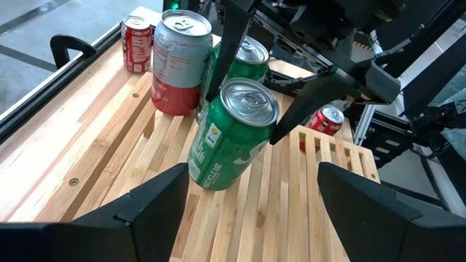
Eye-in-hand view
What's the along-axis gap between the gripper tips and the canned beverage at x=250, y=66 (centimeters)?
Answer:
15.6
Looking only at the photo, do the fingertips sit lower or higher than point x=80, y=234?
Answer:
Higher
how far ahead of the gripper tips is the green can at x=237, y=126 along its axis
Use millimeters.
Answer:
84
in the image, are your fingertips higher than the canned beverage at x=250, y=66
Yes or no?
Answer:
No
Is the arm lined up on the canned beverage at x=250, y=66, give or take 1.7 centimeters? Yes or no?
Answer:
No
